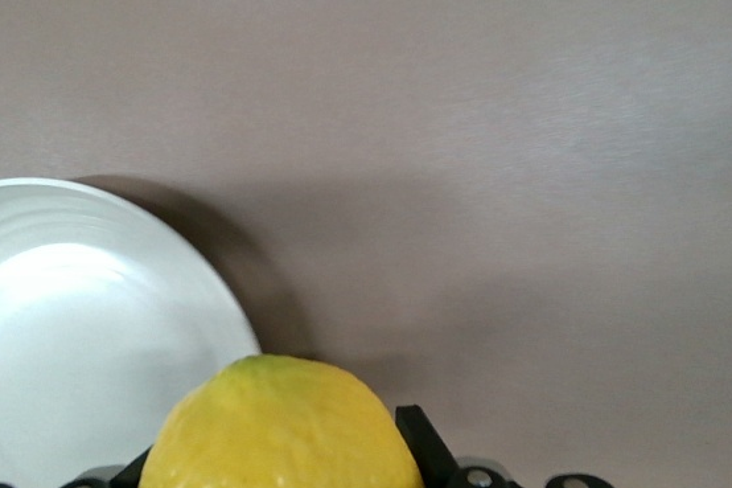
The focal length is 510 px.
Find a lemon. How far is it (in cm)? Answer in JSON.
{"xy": [282, 454], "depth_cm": 9.7}
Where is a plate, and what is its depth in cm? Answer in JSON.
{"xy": [70, 318], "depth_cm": 22.6}
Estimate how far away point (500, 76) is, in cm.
19.5
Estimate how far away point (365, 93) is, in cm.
20.3
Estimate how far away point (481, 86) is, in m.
0.197
